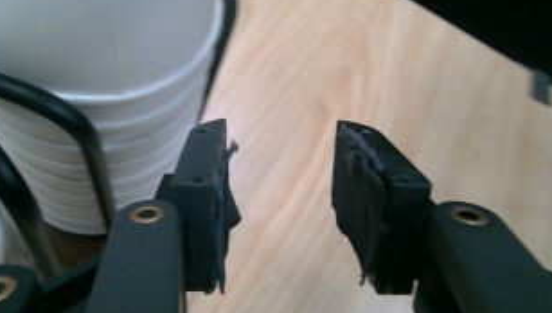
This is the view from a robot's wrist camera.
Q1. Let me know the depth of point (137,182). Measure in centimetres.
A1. 16.0

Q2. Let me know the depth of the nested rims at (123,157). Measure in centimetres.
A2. 13.6

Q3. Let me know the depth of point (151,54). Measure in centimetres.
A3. 10.3

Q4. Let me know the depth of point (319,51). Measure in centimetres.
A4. 33.7

